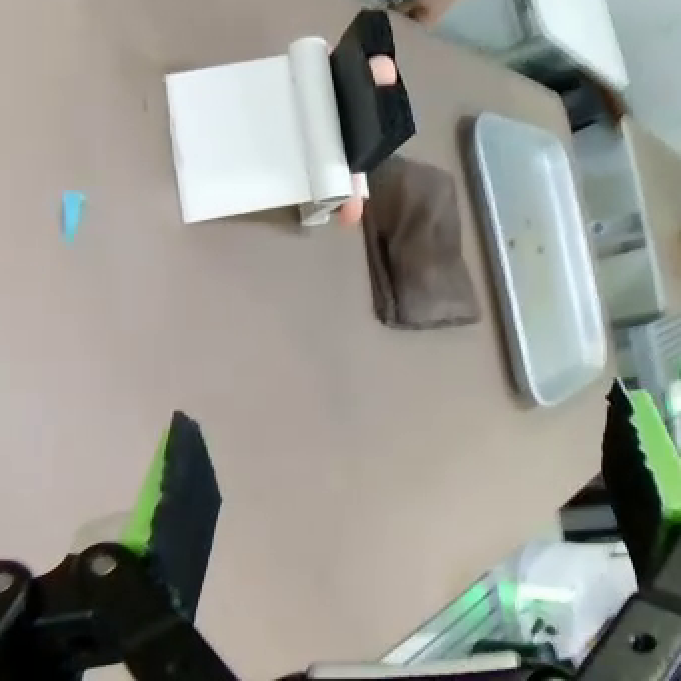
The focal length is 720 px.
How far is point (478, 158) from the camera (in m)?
0.830
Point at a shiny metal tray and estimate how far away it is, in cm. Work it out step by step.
Pixel: (524, 180)
Opposite edges: (512, 120), (569, 398)
Size in pixels = √((569 - 512)² + (398 - 120)²) = 284 px
Real size ≈ 37.1 cm
Depth = focal length × real size / size in pixels = 720 × 37.1 / 284 = 94.1 cm
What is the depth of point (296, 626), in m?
0.450
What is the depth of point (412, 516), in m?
0.591
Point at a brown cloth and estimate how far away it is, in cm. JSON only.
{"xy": [422, 286], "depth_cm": 65.9}
